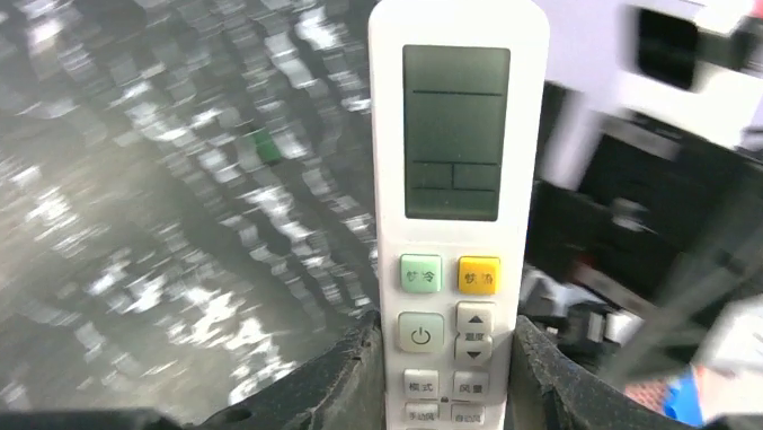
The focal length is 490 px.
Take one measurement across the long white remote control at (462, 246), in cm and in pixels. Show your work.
True size ≈ 3.5 cm
Edges: (377, 244), (524, 249)
Size in the image = √((524 - 377)² + (249 - 244)²) = 147 px
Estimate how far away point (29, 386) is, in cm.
30.1
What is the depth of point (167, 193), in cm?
37.1
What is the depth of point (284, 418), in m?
0.070
